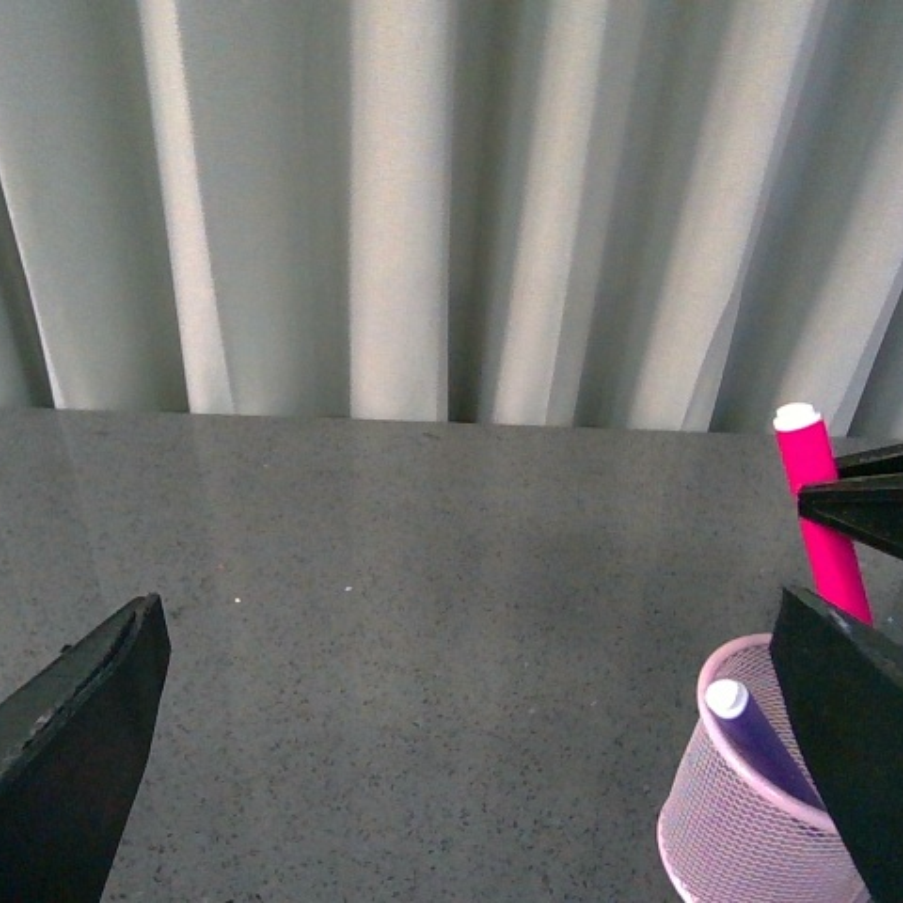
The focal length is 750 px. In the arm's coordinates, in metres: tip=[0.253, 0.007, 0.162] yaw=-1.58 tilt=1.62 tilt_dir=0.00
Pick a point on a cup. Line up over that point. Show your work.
Cup: pixel (740, 811)
Spot straight below the gripper: below the picture
Gap right in the picture ≈ 0.121 m
Gap up in the picture ≈ 0.099 m
Picture right, in the arm's axes = (cos(yaw), sin(yaw)) = (cos(-1.58), sin(-1.58)) = (-0.009, -1.000)
Picture up, in the arm's axes = (-sin(yaw), cos(yaw)) = (1.000, -0.009)
Move = gap right × picture right + gap up × picture up = 0.121 × (-0.009, -1.000) + 0.099 × (1.000, -0.009) = (0.098, -0.122) m
Goal = tip + move = (0.253, 0.007) + (0.098, -0.122) = (0.351, -0.115) m
Length of the move = √(0.098² + (-0.122)²) = 0.156 m
Lined up already (within 0.02 m)? 0.156 ≥ 0.02, so no
